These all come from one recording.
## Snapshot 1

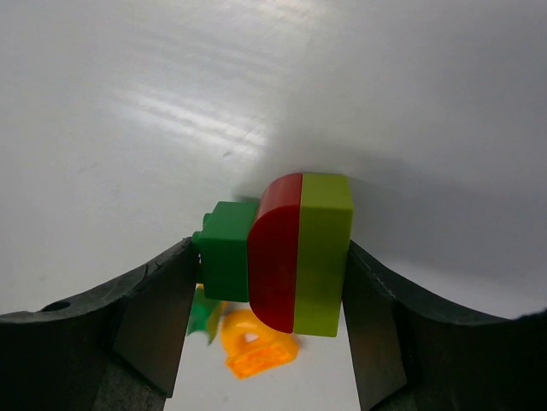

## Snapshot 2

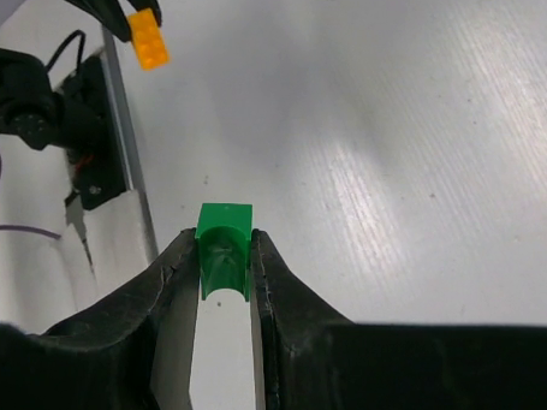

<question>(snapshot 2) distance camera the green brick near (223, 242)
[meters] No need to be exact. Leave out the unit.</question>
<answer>0.13</answer>
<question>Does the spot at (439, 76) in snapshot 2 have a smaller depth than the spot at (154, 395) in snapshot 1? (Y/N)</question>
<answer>N</answer>
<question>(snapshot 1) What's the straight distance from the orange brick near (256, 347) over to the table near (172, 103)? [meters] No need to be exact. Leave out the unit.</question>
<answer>0.14</answer>
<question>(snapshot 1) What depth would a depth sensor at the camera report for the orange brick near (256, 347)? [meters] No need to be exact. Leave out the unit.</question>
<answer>0.20</answer>
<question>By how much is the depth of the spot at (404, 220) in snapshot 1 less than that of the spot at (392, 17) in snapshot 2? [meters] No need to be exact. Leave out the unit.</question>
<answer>0.25</answer>
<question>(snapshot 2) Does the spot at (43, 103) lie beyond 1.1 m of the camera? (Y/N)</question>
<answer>N</answer>
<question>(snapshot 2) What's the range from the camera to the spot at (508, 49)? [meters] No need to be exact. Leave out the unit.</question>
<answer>0.35</answer>
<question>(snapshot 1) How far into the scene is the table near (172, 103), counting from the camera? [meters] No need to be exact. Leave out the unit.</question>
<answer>0.15</answer>
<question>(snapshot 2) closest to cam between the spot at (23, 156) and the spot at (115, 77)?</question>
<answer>spot at (115, 77)</answer>
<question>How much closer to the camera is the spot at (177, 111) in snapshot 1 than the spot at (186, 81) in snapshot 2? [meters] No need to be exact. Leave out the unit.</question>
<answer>0.37</answer>
